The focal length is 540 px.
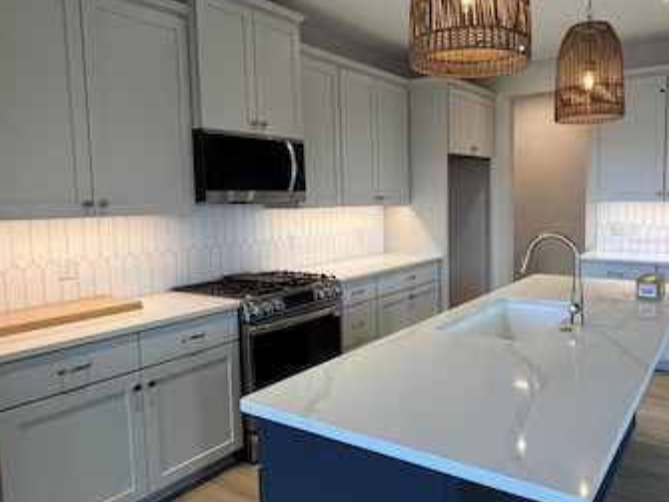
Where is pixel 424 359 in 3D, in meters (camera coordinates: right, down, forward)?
(0.31, 0.35, 1.74)

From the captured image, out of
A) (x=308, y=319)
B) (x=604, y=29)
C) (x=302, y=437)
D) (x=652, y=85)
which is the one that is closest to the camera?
(x=302, y=437)

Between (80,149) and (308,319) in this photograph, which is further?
(308,319)

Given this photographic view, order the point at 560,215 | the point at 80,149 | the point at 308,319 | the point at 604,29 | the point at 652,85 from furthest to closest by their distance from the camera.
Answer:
the point at 560,215 > the point at 652,85 > the point at 308,319 > the point at 80,149 > the point at 604,29

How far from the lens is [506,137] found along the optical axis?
495 cm

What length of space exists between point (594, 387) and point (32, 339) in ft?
6.62

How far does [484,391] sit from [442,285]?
3.24 meters

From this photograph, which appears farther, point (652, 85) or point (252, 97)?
point (652, 85)

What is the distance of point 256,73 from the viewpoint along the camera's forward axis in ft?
10.5

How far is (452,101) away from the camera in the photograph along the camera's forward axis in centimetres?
440

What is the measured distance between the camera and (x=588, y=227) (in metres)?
4.38

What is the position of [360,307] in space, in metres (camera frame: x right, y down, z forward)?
(0.21, 0.38, 3.75)

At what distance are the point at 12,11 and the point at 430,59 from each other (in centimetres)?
174

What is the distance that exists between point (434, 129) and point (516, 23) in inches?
126

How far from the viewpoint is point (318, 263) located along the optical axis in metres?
4.21

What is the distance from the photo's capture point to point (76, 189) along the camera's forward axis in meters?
2.59

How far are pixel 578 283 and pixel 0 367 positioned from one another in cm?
218

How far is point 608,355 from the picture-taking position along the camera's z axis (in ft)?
5.41

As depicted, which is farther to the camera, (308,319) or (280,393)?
(308,319)

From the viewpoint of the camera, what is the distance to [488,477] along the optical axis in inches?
39.6

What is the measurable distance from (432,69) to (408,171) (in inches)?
118

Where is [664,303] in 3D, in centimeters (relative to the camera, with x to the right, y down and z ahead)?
(157, 25, 233)

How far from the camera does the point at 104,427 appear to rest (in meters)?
2.42
